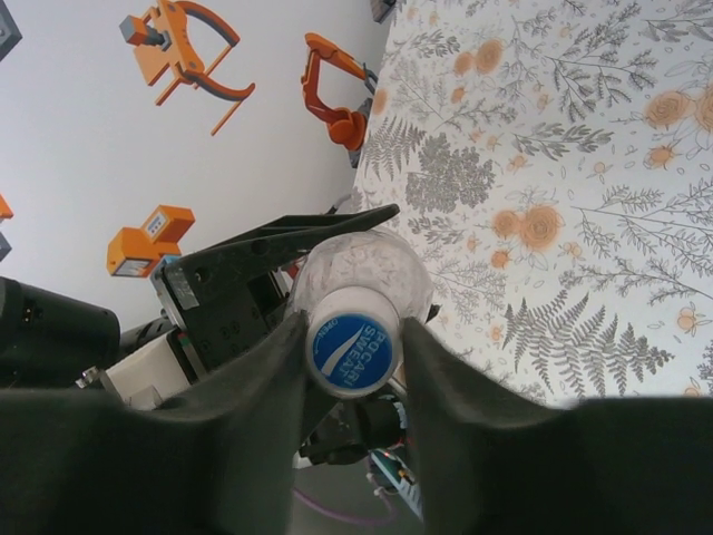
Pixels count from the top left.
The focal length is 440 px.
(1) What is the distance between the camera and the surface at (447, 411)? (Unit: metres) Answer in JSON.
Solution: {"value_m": 0.071}
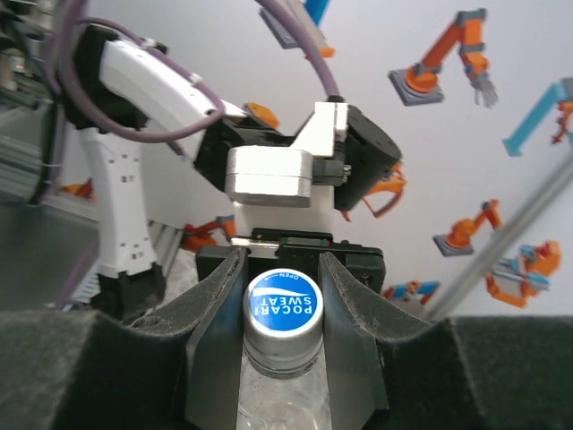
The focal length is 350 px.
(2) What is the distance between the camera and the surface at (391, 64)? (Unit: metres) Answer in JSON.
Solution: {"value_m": 0.663}
